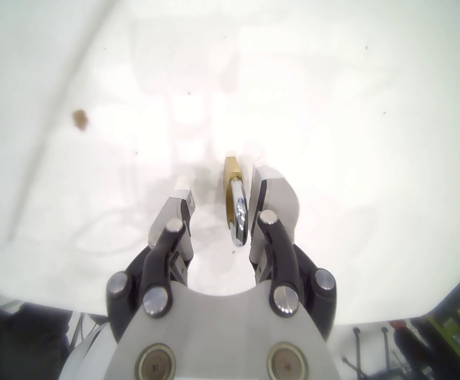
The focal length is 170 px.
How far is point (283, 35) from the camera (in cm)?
11.1
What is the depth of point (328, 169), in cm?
15.2
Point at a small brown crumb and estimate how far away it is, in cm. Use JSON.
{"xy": [80, 119], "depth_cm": 12.1}
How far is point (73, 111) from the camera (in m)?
0.118
